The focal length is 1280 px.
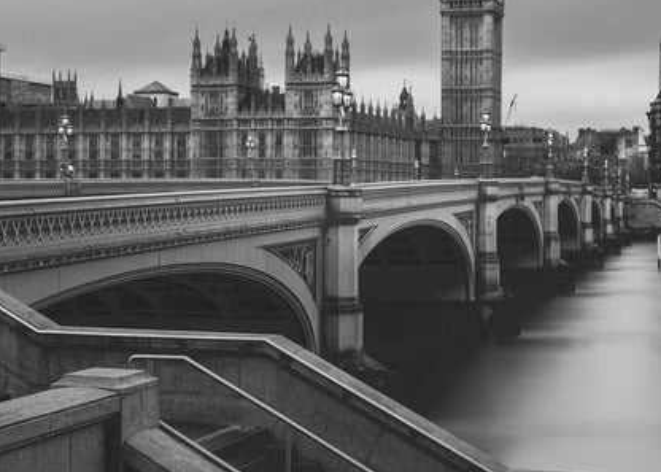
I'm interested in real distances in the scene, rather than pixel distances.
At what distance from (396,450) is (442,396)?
2818cm

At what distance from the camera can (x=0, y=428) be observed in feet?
28.9

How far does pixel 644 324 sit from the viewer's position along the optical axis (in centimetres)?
6003

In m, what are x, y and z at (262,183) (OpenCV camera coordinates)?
(-2.43, -1.89, 46.23)

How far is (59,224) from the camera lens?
19.3m

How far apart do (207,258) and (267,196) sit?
486cm

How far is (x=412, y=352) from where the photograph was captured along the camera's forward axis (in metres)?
51.9

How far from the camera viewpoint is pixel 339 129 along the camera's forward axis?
131 feet

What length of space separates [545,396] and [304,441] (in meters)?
32.2

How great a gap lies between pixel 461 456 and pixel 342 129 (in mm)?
25724

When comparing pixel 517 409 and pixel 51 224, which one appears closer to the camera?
pixel 51 224

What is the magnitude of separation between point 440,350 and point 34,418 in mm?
43817

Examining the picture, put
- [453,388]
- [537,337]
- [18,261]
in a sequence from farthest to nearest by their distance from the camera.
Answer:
[537,337] > [453,388] > [18,261]

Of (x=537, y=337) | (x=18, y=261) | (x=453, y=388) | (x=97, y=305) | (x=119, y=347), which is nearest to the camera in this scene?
(x=119, y=347)

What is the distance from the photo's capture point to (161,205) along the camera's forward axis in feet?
75.4

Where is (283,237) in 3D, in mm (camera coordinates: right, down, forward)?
(-1170, 31, 32215)

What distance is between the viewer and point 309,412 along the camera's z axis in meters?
13.7

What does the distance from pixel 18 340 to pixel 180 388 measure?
1839 mm

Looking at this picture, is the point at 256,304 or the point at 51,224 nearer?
the point at 51,224

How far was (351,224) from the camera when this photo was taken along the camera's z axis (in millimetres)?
36227

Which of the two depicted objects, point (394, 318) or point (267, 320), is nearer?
point (267, 320)

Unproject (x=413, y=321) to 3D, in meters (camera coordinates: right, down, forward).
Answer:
(3.81, 3.89, 59.10)

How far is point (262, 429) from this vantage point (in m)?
11.2
